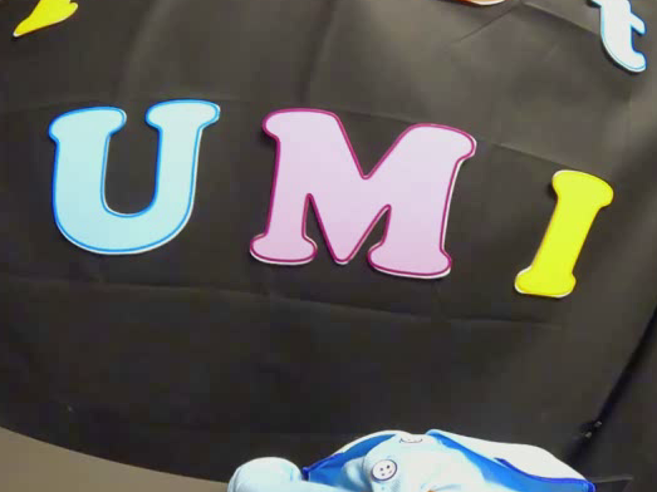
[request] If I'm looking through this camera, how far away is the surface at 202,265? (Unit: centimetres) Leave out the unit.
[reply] 71.8
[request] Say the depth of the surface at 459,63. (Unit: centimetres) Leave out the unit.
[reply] 65.0
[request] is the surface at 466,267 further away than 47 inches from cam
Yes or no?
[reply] No
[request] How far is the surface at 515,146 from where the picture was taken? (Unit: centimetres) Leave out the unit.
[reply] 68.7
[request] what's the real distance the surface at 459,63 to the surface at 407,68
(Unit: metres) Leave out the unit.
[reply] 0.095
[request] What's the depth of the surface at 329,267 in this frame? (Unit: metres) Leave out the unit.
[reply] 0.735
